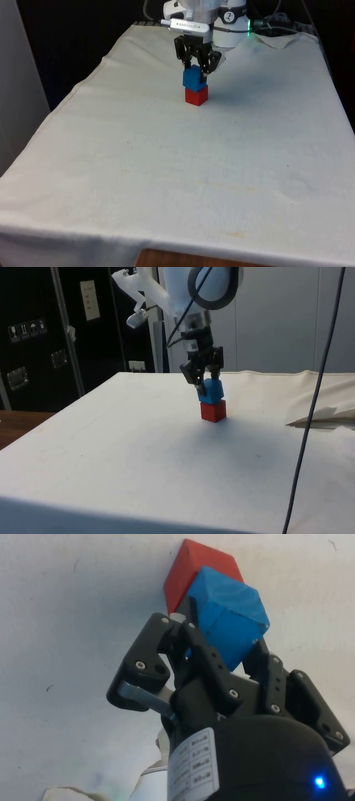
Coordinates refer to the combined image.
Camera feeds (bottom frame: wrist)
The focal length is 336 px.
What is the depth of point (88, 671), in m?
0.391
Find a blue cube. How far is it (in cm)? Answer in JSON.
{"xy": [227, 617], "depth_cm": 21.7}
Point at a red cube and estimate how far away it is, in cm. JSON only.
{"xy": [191, 570], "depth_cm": 25.5}
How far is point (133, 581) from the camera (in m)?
0.310
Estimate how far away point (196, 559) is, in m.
0.264
